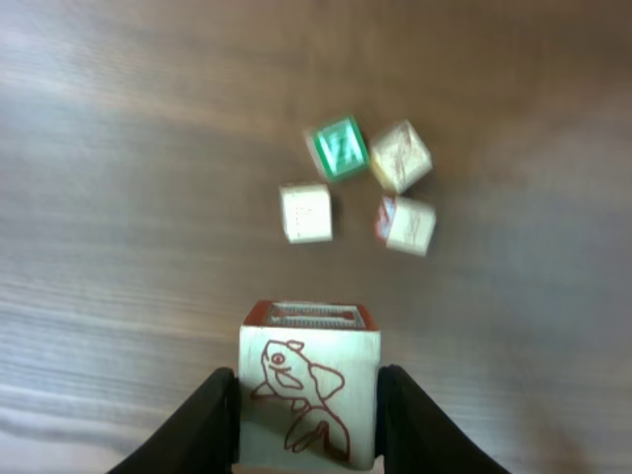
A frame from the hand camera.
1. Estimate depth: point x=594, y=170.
Maybe 33.7 cm.
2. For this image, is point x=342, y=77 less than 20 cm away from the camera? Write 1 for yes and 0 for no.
0
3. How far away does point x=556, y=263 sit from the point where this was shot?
I'd say 34.8 cm.
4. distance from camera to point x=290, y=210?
It's about 27.5 cm away.
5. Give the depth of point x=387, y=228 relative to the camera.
It's 29.6 cm away.
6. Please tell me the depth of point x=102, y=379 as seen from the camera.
It's about 31.0 cm away.
